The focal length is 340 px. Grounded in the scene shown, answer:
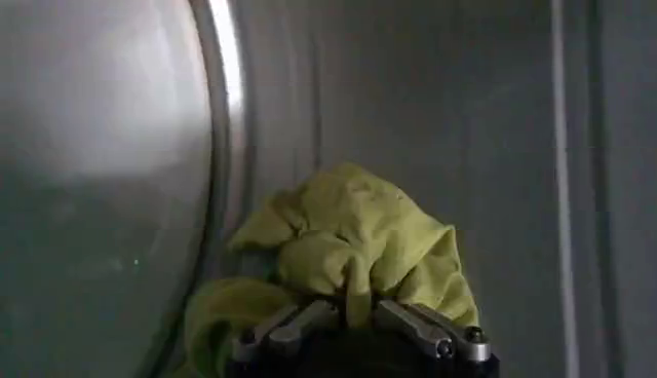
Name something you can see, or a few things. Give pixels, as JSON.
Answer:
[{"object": "clothes", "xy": [354, 247]}]

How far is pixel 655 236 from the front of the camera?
8.49 inches
